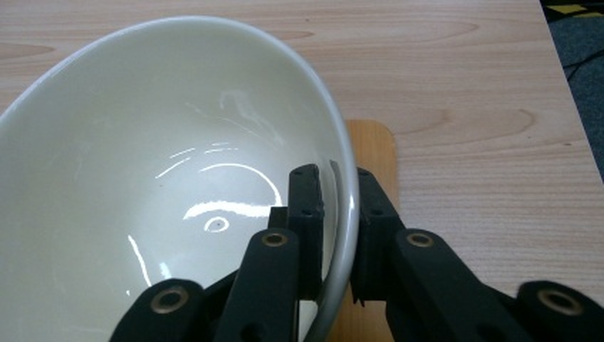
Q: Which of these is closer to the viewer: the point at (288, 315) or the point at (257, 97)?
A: From the camera's viewpoint, the closer of the point at (288, 315) and the point at (257, 97) is the point at (288, 315).
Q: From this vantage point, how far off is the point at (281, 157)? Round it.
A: The distance between the lens and the point at (281, 157) is 15 centimeters.
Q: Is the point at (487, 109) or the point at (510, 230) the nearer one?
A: From the camera's viewpoint, the closer of the point at (487, 109) and the point at (510, 230) is the point at (510, 230).
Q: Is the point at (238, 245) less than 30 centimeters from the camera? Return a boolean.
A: True
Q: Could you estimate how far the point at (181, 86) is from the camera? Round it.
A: The range from the camera to the point at (181, 86) is 14 centimeters.
